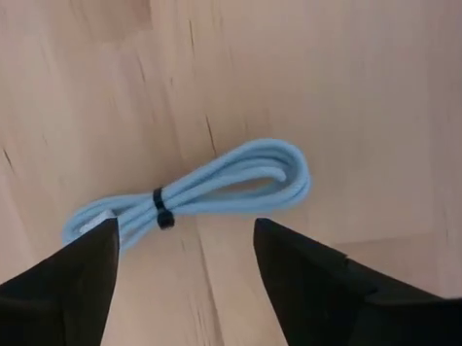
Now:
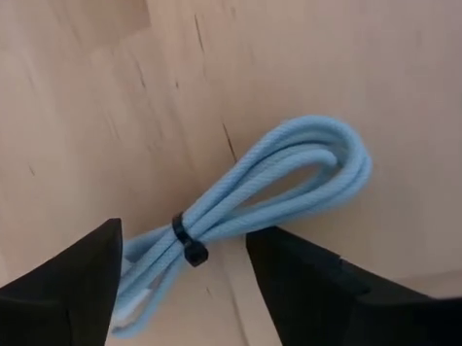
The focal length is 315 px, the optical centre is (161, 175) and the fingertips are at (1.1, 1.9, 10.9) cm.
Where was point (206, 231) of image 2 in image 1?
[179, 206]
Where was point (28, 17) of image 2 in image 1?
[47, 7]
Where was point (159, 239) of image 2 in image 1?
[141, 203]
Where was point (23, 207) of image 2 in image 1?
[35, 168]
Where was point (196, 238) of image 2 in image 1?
[170, 209]
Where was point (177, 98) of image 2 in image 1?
[170, 92]
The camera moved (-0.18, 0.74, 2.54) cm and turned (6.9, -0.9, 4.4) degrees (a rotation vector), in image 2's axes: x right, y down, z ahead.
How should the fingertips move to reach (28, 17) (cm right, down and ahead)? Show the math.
Same point in image 1: (47, 7)
Lens distortion: small
Corrected for the turn = (47, 7) rotated by (-6.9, 0.9, -4.4) degrees = (48, 62)
Parallax in y = 62 - 17 = 45 px
Pixels from centre = 62 - 175 = -113 px
Depth = (focal length * move down - pixels from centre * move ahead) / parallax = (315 * 0.74 - (-113) * 2.54) / 45 = (233.1 - (-287.02)) / 45 = 520.12 / 45 = 11.6 cm
Right of the camera = (x - centre x) * depth / focal length = (28 - 161) * 11.6 / 315 = -4.9 cm
Down from the camera = (y - centre y) * depth / focal length = (17 - 175) * 11.6 / 315 = -5.8 cm
From the fingertips = (right, down, depth) - fingertips = (-4.9, -5.8, 11.6) - (1.1, 1.9, 10.9) = (-6.0, -7.7, 0.7) cm
If I closed now, would that point be between the fingertips? no
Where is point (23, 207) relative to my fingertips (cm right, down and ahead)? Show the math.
Same point in image 1: (35, 168)
Lens distortion: small
Corrected for the turn = (35, 168) rotated by (-6.9, 0.9, -4.4) degrees = (41, 215)
Parallax in x = 41 - 23 = 18 px
Pixels from centre = 41 - 161 = -120 px
Depth = (focal length * move right - pixels from centre * move ahead) / parallax = (315 * (-0.18) - (-120) * 2.54) / 18 = (-56.7 - (-304.8)) / 18 = 248.1 / 18 = 13.8 cm
Right of the camera = (x - centre x) * depth / focal length = (23 - 161) * 13.8 / 315 = -6.0 cm
Down from the camera = (y - centre y) * depth / focal length = (207 - 175) * 13.8 / 315 = 1.4 cm
From the fingertips = (right, down, depth) - fingertips = (-6.0, 1.4, 13.8) - (1.1, 1.9, 10.9) = (-7.1, -0.5, 2.9) cm
If I closed now, would that point be between the fingertips? no
